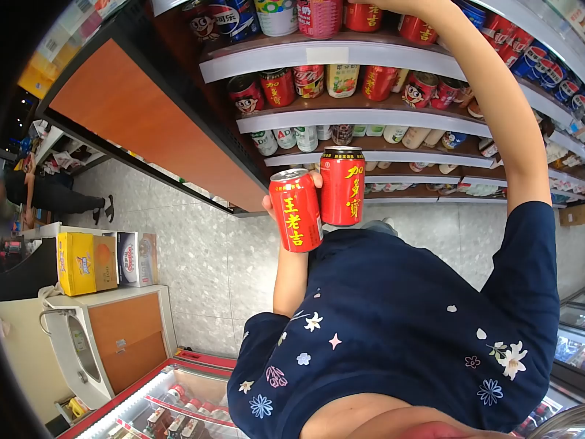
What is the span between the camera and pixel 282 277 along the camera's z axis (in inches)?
16.32

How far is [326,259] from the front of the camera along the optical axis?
0.419 metres

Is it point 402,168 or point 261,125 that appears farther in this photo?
point 402,168

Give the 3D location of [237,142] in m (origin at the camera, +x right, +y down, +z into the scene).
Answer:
(-0.139, -0.187, 0.518)

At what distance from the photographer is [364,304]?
0.753 ft

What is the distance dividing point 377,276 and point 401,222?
1.280 meters

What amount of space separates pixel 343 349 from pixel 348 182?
0.707 feet

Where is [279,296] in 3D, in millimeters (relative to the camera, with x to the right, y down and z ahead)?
(-29, 147, 417)

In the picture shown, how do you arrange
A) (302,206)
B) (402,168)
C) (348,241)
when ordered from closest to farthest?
1. (302,206)
2. (348,241)
3. (402,168)

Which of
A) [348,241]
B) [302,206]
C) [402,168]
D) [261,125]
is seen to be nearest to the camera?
[302,206]

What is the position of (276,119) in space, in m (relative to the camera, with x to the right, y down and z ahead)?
(-0.047, -0.259, 0.544)

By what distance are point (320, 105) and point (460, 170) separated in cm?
83.9

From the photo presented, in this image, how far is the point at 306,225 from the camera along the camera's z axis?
11.93 inches

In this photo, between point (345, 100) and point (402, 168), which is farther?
point (402, 168)

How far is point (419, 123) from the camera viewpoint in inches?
21.69

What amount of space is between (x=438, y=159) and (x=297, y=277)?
3.056 ft

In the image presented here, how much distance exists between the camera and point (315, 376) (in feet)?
0.592

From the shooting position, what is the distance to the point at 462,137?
0.566m

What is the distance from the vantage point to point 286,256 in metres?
0.408

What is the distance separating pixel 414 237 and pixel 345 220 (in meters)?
1.319

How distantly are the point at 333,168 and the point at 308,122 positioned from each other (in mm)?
325

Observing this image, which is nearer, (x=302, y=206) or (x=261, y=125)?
(x=302, y=206)

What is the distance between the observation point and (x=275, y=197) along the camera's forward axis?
0.994 feet
